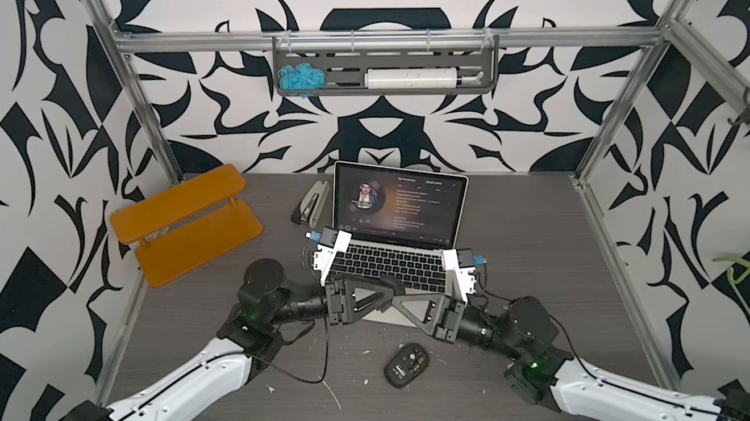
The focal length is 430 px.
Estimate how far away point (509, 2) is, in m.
0.891
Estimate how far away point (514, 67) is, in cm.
99.5
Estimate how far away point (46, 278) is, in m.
0.780
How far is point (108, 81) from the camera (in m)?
0.973
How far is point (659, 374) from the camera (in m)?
0.888
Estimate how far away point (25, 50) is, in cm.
71.9
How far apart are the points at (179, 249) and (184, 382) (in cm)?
60.4
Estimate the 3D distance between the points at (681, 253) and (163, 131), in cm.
125.5
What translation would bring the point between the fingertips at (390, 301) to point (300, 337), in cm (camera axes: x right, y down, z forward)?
-14.2, 5.9, 0.7
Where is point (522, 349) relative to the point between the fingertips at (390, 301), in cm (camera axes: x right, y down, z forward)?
17.9, 5.2, -7.3
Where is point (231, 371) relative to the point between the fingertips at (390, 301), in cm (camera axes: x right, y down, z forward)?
-21.5, 6.7, -11.8
